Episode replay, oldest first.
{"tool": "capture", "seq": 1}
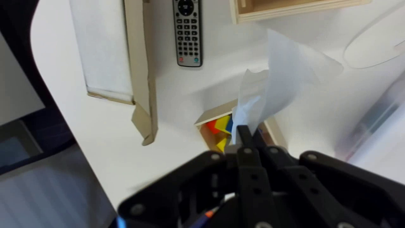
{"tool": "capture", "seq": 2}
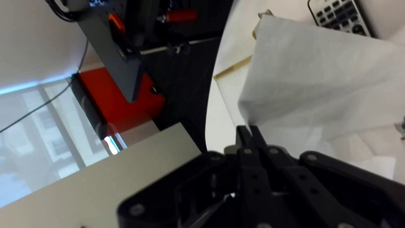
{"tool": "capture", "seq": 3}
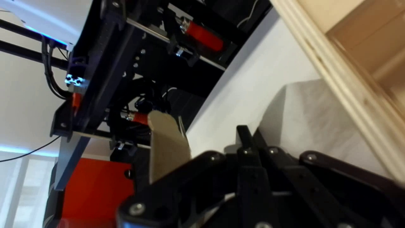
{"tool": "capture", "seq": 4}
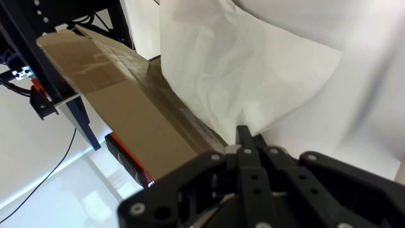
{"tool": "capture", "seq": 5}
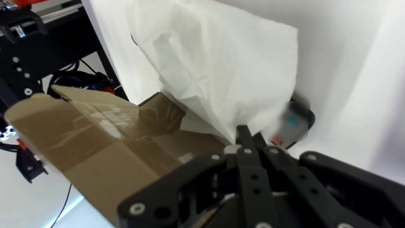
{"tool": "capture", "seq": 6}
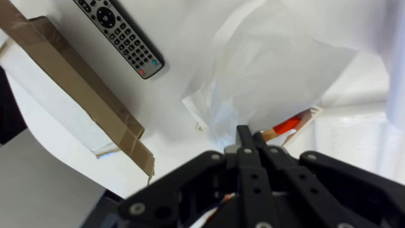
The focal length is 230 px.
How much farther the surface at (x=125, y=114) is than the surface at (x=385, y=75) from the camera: 0.132 meters.
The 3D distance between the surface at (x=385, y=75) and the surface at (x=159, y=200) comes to 0.354 meters.
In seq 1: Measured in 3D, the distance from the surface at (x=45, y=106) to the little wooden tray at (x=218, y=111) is 1.892 meters.
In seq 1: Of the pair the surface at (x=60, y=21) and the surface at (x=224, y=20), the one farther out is the surface at (x=60, y=21).
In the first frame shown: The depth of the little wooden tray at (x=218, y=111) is 0.434 meters.
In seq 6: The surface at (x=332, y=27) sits 0.293 meters from the camera.
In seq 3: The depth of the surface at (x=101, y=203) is 1.809 meters.
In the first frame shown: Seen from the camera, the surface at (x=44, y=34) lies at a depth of 0.550 meters.
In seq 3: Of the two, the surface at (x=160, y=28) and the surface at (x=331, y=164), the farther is the surface at (x=160, y=28).
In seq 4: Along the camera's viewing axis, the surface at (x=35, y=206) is 2.144 meters out.
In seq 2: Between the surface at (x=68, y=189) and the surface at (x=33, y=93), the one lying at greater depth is the surface at (x=33, y=93).
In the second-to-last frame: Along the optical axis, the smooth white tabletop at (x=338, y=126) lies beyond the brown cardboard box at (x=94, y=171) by 0.031 meters.
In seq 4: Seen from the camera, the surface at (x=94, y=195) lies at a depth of 2.189 meters.
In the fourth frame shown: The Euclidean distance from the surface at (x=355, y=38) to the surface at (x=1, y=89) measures 2.152 meters.
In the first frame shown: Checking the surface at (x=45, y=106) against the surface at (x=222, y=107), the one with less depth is the surface at (x=222, y=107).
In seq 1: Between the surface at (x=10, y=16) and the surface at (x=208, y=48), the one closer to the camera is the surface at (x=208, y=48).
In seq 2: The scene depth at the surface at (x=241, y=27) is 0.412 meters.
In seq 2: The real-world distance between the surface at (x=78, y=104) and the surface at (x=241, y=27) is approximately 2.215 meters.
